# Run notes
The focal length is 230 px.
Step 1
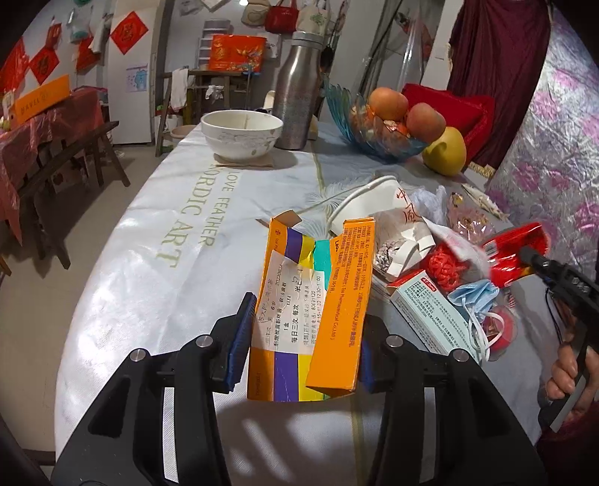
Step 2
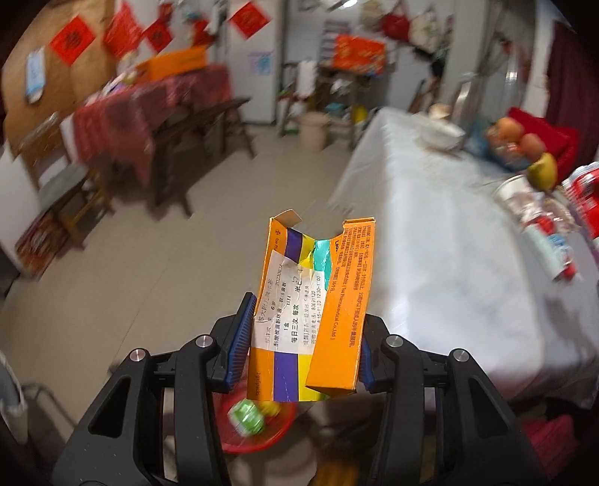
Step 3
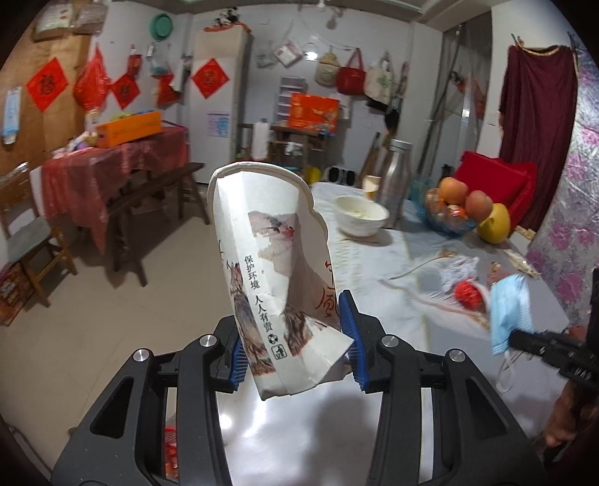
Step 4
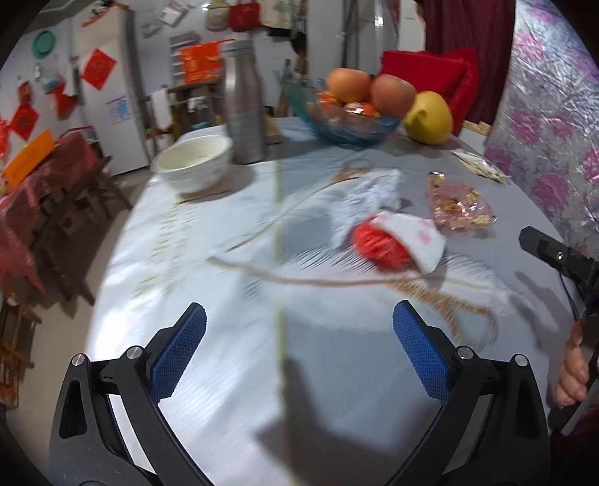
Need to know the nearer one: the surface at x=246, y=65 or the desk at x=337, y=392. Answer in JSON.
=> {"result": "desk at x=337, y=392"}
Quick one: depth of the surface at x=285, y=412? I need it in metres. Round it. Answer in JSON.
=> {"result_m": 0.12}
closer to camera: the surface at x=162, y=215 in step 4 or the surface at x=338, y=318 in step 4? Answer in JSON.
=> {"result": "surface at x=338, y=318 in step 4"}
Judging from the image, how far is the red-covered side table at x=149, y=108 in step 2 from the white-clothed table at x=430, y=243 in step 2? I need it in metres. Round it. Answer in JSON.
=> {"result_m": 1.21}
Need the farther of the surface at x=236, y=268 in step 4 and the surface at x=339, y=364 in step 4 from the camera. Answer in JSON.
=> {"result": "surface at x=236, y=268 in step 4"}
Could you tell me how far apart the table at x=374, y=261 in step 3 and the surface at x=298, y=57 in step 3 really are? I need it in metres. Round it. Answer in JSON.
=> {"result_m": 2.33}
